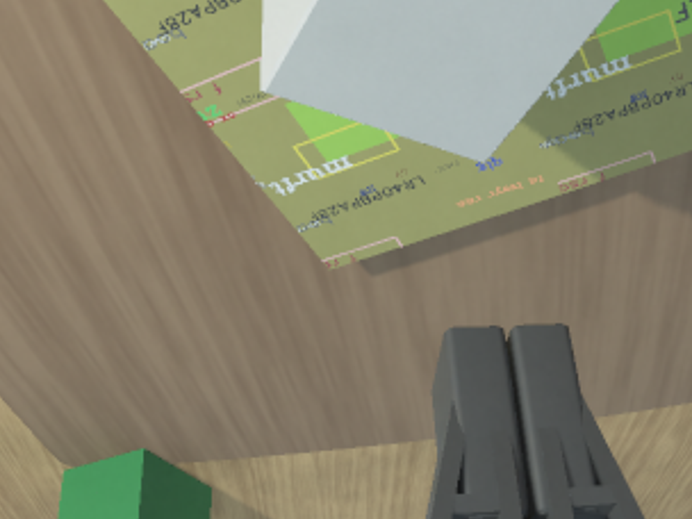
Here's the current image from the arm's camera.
- Estimate depth: pixel (231, 433). I need it in cm. Leave out the unit.
= 44.2
- Is it pixel (292, 237) or pixel (42, 80) that's farther from the camera?
= pixel (292, 237)
- How far is pixel (310, 217) from where the picture was taken (cm)? Leave out the unit.
= 30.6
- Depth to pixel (92, 208), please. I need it in cm. Leave out the unit.
= 31.3
